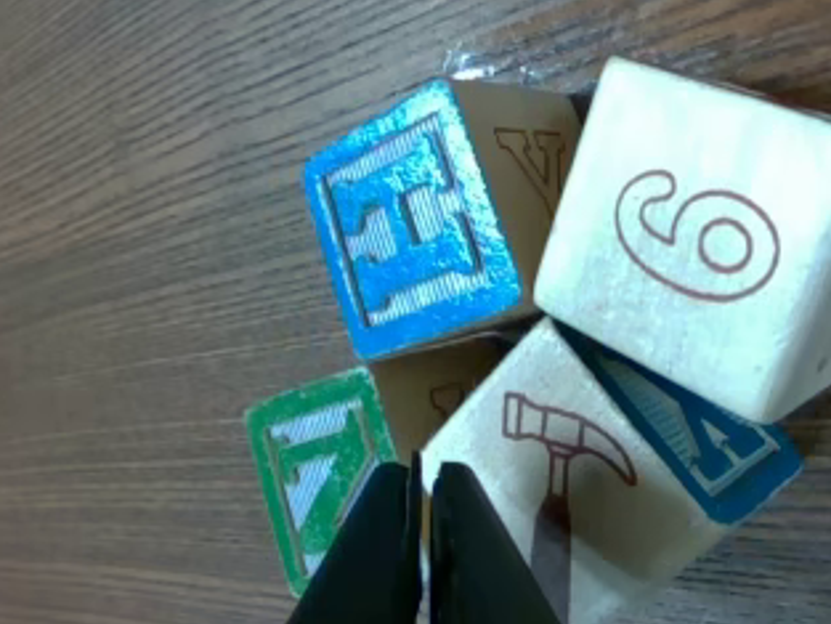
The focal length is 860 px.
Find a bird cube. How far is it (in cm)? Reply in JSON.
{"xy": [736, 205], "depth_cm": 8.5}
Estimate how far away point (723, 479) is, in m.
0.095
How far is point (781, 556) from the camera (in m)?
0.112
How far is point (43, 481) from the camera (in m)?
0.240
